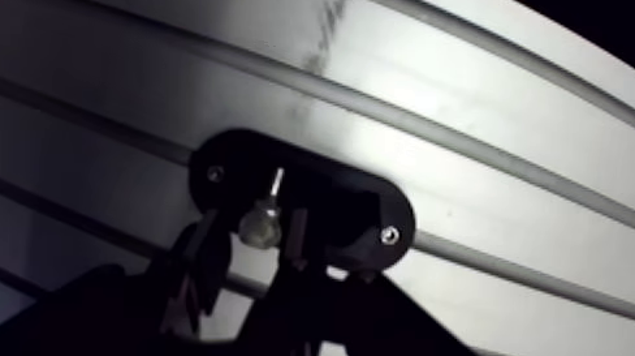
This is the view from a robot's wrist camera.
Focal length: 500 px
Quick one: depth of point x=530, y=309, in inches? Answer: 9.5 inches
distance camera point x=396, y=5
[inches] Answer: 8.6 inches
How far does point x=471, y=278 lie from the point of view of this shot, in inches? Answer: 9.3 inches
distance from point x=508, y=134 to point x=396, y=5, in inches? Answer: 3.2 inches
Estimate depth: point x=502, y=17. [inches] Answer: 8.5 inches
Determine the distance from point x=502, y=17 to point x=530, y=309. [inches] Answer: 5.9 inches
Q: distance between point x=491, y=3 and point x=466, y=260, in inches? Answer: 5.0 inches
